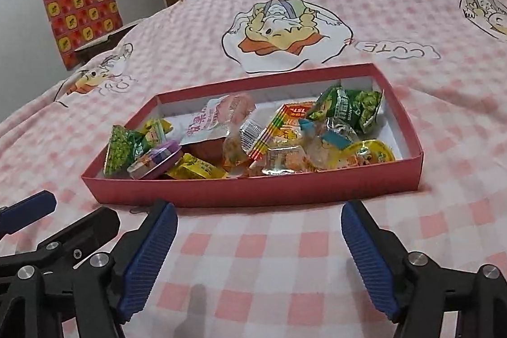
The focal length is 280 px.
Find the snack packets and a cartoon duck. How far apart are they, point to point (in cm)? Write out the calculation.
Snack packets: at (260, 138), depth ≈ 21.7 cm
Cartoon duck: at (283, 36), depth ≈ 51.8 cm
Gap in the image plane ≈ 19.5 cm
Depth gap = 51.8 - 21.7 = 30.1 cm
Total distance = √(gap in the image plane² + depth gap²) = √(19.5² + 30.1²) = 35.9 cm
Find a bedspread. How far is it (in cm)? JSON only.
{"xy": [485, 143], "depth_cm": 18.7}
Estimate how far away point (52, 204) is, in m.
0.171
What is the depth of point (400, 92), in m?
0.275
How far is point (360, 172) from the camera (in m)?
0.159
